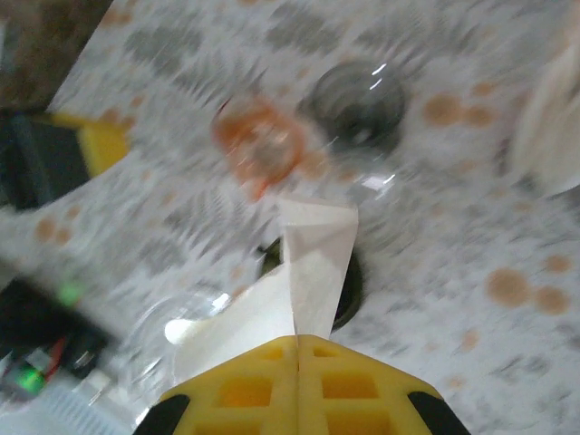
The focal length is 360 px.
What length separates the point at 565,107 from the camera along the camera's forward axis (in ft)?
1.09

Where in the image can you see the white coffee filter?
(317, 258)

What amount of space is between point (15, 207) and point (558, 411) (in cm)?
48.7

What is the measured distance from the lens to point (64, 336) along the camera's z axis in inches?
18.73

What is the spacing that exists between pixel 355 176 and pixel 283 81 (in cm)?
18.4

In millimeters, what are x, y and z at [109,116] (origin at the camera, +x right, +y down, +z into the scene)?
(-303, -166, 579)

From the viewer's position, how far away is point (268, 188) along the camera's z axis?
46.9 cm

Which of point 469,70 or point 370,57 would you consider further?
point 370,57

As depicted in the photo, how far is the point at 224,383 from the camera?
68mm

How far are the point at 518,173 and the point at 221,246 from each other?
1.200 ft

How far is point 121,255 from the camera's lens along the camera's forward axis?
50.0cm

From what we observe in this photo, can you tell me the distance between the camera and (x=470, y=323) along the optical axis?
0.37 metres

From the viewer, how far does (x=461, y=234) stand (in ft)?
1.29

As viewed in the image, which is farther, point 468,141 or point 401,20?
point 401,20

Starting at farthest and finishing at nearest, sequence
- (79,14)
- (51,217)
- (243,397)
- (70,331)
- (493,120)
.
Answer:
1. (79,14)
2. (51,217)
3. (70,331)
4. (493,120)
5. (243,397)

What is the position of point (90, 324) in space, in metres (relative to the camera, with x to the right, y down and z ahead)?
(-0.275, 0.146, 0.477)

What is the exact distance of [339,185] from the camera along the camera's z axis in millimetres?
446

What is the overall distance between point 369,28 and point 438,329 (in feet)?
1.33
